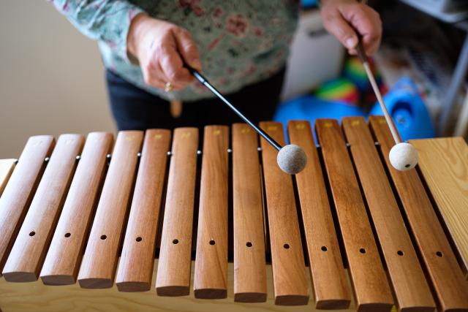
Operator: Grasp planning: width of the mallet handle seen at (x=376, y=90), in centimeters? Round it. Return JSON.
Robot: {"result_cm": 1}
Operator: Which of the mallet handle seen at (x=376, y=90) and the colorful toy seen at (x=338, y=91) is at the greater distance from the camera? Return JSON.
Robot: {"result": "colorful toy"}
